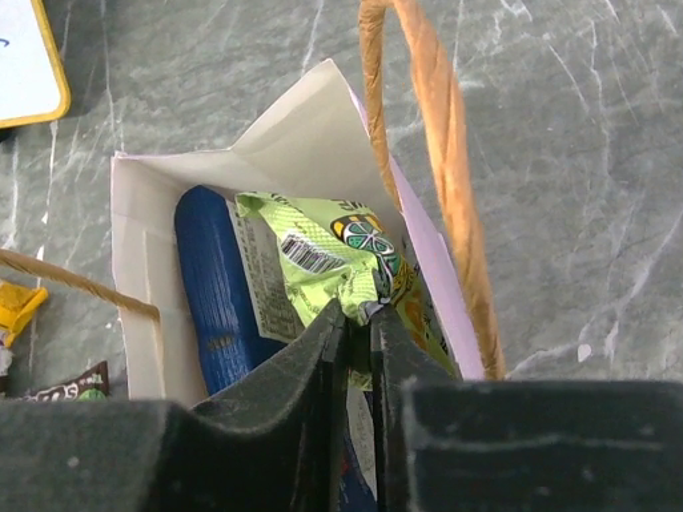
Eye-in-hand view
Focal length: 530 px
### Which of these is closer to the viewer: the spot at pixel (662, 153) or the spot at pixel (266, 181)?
the spot at pixel (266, 181)

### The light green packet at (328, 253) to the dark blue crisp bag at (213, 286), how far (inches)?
2.2 inches

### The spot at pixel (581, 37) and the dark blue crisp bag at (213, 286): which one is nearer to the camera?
the dark blue crisp bag at (213, 286)

